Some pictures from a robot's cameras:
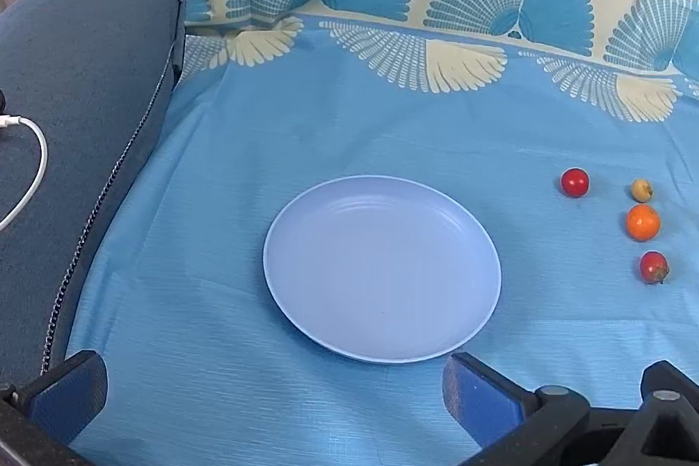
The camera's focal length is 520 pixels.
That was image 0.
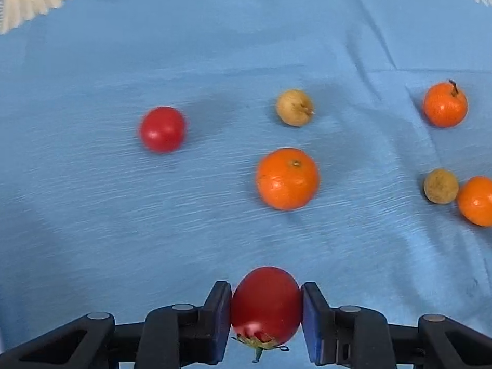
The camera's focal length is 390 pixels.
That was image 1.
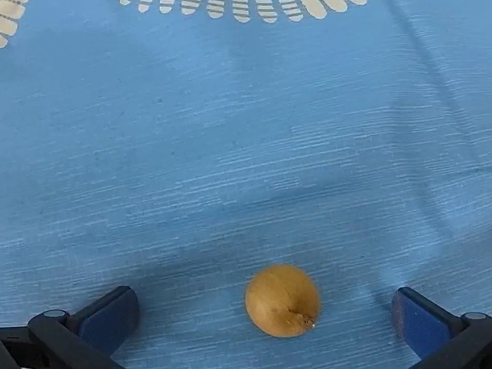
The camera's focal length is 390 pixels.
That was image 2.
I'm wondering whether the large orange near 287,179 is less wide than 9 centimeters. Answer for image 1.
Yes.
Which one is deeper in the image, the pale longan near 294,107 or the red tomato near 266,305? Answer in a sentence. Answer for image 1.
The pale longan sits farther back.
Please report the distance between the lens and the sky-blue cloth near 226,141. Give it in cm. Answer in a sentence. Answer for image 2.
The depth is 16.8 centimeters.
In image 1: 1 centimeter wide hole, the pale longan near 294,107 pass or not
No.
